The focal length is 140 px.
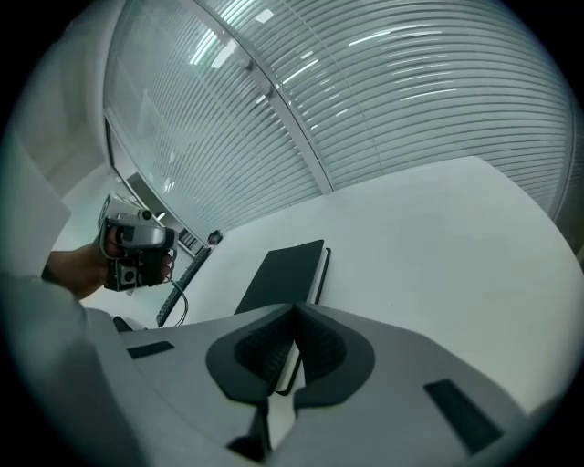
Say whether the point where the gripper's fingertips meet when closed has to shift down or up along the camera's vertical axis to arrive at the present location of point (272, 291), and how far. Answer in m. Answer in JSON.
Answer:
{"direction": "down", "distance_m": 0.053}

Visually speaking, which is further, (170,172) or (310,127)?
(170,172)

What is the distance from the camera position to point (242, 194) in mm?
564

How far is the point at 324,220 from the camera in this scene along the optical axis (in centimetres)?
32.8

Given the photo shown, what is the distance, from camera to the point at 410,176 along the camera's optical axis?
26.8 centimetres

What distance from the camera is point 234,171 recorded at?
49.2cm

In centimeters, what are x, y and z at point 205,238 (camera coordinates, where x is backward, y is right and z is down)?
(-98.8, -69.0, 5.2)

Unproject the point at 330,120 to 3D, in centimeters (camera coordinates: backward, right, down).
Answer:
(-29.7, 10.0, -29.2)

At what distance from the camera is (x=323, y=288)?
7.95 inches

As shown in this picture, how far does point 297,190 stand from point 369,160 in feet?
0.818

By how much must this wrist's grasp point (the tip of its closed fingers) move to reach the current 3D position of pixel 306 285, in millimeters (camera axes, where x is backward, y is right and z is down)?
(-101, 28, 30)

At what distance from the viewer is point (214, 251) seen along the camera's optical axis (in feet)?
2.010

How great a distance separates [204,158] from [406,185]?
0.705 metres

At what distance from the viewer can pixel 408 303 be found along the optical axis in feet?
0.403

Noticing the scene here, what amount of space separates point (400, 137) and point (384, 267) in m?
0.341

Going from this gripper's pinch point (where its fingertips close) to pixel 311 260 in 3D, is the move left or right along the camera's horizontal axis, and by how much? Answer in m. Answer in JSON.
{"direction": "right", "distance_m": 0.041}

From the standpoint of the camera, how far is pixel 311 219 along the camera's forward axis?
359 mm

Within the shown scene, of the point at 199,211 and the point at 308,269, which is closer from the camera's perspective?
the point at 308,269

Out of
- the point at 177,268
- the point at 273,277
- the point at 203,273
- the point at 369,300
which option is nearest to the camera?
the point at 369,300

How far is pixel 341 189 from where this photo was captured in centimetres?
38.5

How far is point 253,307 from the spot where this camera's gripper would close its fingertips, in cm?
15.5

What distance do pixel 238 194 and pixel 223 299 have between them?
429 millimetres

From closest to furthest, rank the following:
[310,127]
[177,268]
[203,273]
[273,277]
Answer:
[273,277] < [310,127] < [203,273] < [177,268]

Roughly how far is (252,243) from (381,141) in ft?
1.588

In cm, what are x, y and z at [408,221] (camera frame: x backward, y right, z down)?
(-19.8, 20.1, -1.9)

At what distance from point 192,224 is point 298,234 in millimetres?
996

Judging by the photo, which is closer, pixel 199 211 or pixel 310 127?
pixel 310 127
